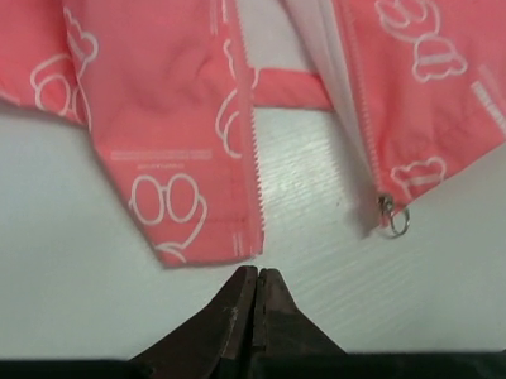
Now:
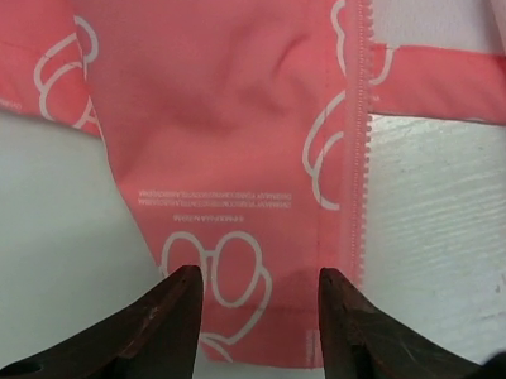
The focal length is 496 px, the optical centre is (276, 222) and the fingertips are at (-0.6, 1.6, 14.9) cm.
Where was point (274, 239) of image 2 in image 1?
[204, 178]
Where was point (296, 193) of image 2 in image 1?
[214, 149]
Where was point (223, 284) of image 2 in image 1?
[174, 208]
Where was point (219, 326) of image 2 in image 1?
[175, 236]
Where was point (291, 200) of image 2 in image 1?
[211, 153]
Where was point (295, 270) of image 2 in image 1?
[219, 196]
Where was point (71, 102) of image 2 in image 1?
[56, 98]
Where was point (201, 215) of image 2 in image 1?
[156, 164]
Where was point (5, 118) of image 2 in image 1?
out of view
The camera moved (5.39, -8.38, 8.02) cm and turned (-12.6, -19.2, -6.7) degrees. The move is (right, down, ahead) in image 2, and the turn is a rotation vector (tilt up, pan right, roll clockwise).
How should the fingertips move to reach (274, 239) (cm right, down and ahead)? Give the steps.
Match in image 1: (204, 178)
Lens distortion: small
With the camera's turn undone = (204, 178) rotated by (12.6, 19.2, 6.7) degrees = (386, 64)
Disparity in y = 64 - 239 = -175 px
Pixels from centre = 64 - 222 = -158 px
Depth = (focal length · move down - pixels from centre · move ahead) / disparity = (496 · (-8.38) - (-158) · 8.02) / (-175) = (-4156.48 - (-1267.16)) / (-175) = -2889.32 / (-175) = 16.5 cm
Right of the camera = (x - centre x) · depth / focal length = (274 - 276) · 16.5 / 496 = -0.1 cm
Down from the camera = (y - centre y) · depth / focal length = (239 - 222) · 16.5 / 496 = 0.6 cm
Offset = (right, down, depth) - fingertips = (-0.1, 0.6, 16.5) - (-0.6, 1.6, 14.9) = (0.5, -1.0, 1.6) cm
Between the fingers? no
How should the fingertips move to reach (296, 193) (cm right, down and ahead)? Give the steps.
Match in image 1: (214, 149)
Lens distortion: small
With the camera's turn undone = (214, 149) rotated by (12.6, 19.2, 6.7) degrees = (400, 31)
Disparity in y = 31 - 193 = -162 px
Pixels from centre = 31 - 222 = -191 px
Depth = (focal length · move down - pixels from centre · move ahead) / disparity = (496 · (-8.38) - (-191) · 8.02) / (-162) = (-4156.48 - (-1531.82)) / (-162) = -2624.66 / (-162) = 16.2 cm
Right of the camera = (x - centre x) · depth / focal length = (296 - 276) · 16.2 / 496 = 0.7 cm
Down from the camera = (y - centre y) · depth / focal length = (193 - 222) · 16.2 / 496 = -0.9 cm
Offset = (right, down, depth) - fingertips = (0.7, -0.9, 16.2) - (-0.6, 1.6, 14.9) = (1.3, -2.5, 1.3) cm
Between the fingers? no
